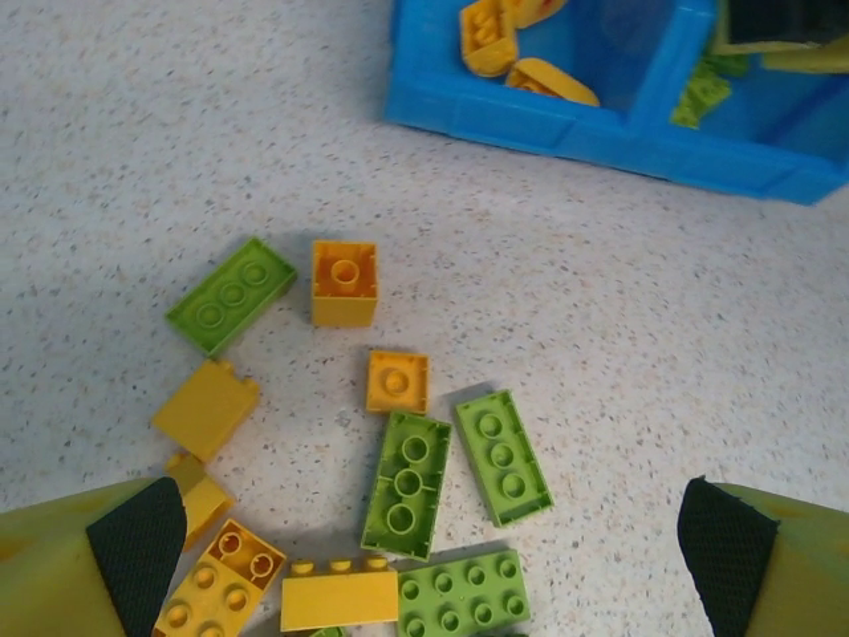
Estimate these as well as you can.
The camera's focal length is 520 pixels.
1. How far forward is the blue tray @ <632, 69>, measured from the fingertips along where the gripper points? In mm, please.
Counting only the direction the gripper points, the blue tray @ <632, 69> is ahead of the jaw tips by 275 mm.
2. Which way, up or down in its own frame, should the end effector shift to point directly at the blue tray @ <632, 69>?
For pointing at the blue tray @ <632, 69>, the required vertical shift in the tool frame is up.
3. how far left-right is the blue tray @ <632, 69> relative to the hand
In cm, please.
The TCP must translate sideways to align with the blue tray @ <632, 69>, by 11.8 cm to the right.
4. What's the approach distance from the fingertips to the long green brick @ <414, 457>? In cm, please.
The along-axis distance from the fingertips to the long green brick @ <414, 457> works out to 12.6 cm.
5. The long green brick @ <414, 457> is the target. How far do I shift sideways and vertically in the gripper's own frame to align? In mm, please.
To line the gripper up with the long green brick @ <414, 457> in its own frame, it should move 8 mm to the left and 102 mm down.
